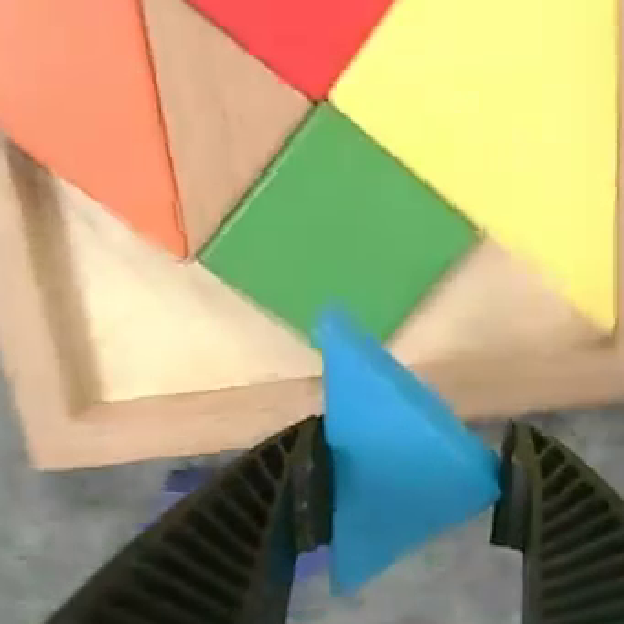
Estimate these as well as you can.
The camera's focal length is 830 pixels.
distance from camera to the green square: 15 centimetres.
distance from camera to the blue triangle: 12 centimetres.
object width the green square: 4 centimetres.
